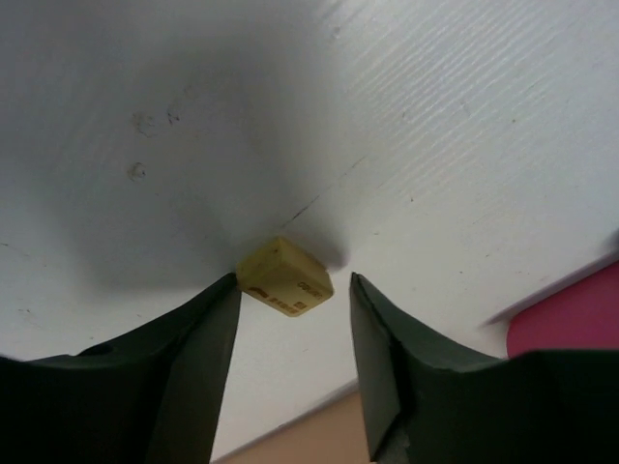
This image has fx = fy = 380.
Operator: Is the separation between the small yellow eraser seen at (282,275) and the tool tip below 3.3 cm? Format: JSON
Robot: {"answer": true}
